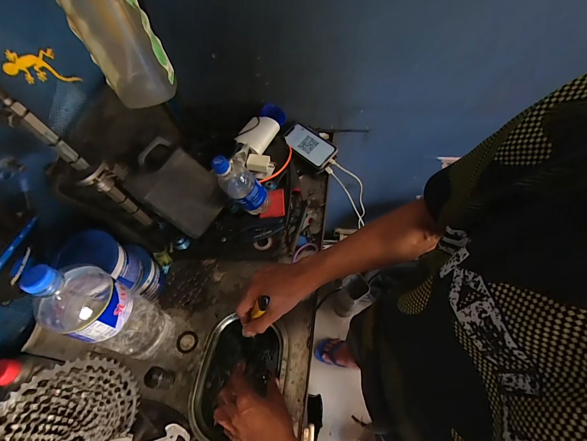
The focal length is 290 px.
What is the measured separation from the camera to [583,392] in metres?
0.17

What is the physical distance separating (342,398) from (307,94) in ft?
3.84

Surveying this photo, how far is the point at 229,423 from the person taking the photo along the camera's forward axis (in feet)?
1.40

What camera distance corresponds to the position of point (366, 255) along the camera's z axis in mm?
465

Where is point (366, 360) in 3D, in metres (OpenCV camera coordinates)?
(0.139, 0.265, 0.560)

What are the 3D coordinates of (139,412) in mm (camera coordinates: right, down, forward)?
(-262, 327, 501)

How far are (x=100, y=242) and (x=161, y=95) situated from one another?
1.001 ft

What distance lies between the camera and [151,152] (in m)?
0.60

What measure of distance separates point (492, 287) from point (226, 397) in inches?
15.85

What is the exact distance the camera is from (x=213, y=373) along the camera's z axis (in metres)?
0.54

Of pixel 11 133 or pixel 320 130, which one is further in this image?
pixel 320 130

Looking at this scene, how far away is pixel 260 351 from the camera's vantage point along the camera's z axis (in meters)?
0.56

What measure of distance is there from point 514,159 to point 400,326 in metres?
0.22

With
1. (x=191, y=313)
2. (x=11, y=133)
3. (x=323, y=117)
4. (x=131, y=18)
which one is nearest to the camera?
(x=131, y=18)

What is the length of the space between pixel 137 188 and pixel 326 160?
43.5 cm

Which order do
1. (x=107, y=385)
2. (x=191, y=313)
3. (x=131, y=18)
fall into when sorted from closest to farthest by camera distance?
(x=131, y=18) < (x=107, y=385) < (x=191, y=313)

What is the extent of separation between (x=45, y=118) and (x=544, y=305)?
64.0cm

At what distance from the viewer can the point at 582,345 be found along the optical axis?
176 mm

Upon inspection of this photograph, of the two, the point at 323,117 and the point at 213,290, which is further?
the point at 323,117

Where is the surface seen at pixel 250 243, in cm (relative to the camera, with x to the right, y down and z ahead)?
(-9.0, 4.8, 62.1)

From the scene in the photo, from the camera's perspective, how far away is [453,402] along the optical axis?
29.6 centimetres

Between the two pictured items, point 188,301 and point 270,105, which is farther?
point 270,105

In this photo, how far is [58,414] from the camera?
0.41 m
